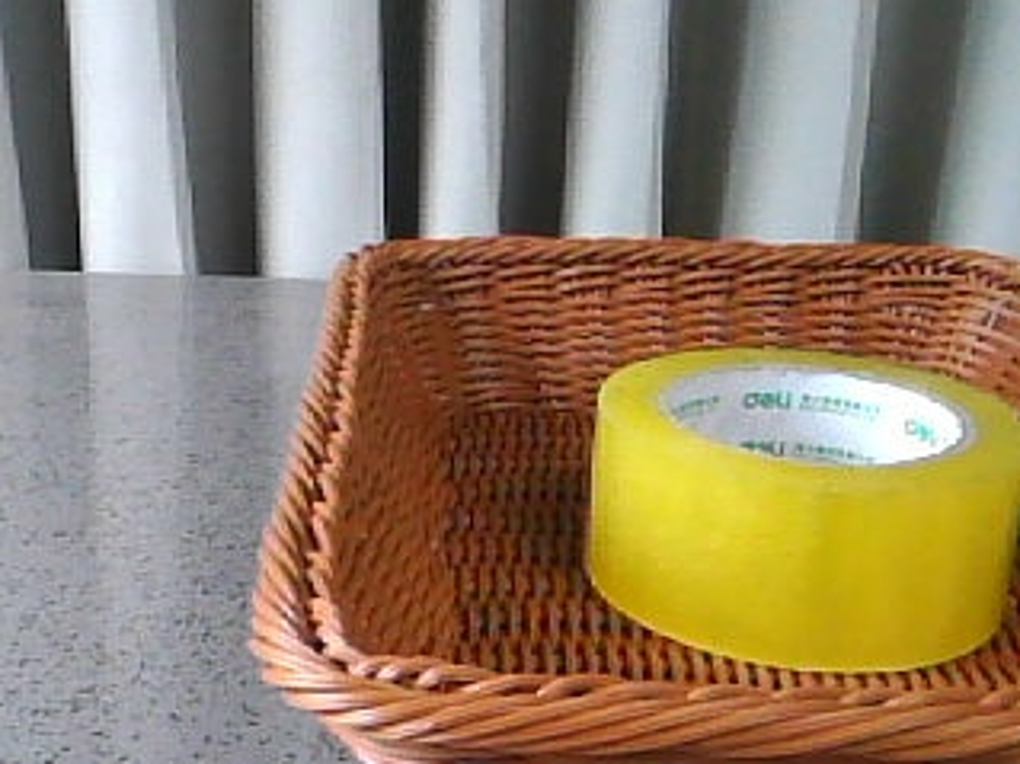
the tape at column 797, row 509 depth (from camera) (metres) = 0.36
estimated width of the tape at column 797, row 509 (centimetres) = 11
